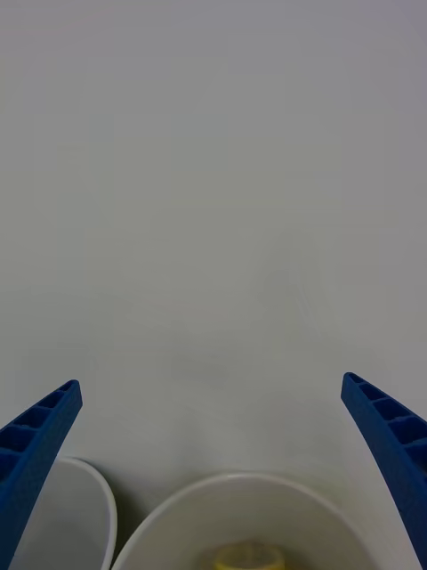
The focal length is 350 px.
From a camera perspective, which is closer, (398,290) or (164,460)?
(398,290)

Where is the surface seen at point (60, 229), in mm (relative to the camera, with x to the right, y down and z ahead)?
(-134, -52, 312)

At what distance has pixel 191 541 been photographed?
327mm

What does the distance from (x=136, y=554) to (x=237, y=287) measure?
0.239 metres

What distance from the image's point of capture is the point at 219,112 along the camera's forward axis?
0.274 meters

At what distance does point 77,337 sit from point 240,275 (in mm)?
163

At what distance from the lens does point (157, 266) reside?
0.300 meters

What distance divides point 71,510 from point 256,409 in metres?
0.247

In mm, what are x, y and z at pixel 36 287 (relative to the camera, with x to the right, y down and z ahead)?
(-160, 0, 323)

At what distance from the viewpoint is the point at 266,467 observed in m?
0.326

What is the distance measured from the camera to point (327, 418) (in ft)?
0.984

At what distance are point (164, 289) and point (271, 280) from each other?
0.299ft

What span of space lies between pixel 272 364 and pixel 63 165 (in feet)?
0.825

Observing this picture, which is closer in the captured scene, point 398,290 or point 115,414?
point 398,290

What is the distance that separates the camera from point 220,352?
0.303m

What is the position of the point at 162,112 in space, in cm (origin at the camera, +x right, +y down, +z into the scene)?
(-3.9, -14.3, 28.4)

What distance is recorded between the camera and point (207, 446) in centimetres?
33.2

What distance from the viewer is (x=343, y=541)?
0.905ft

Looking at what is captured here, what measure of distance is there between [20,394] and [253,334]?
248 mm

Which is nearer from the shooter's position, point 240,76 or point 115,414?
point 240,76

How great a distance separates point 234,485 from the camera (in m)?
0.326
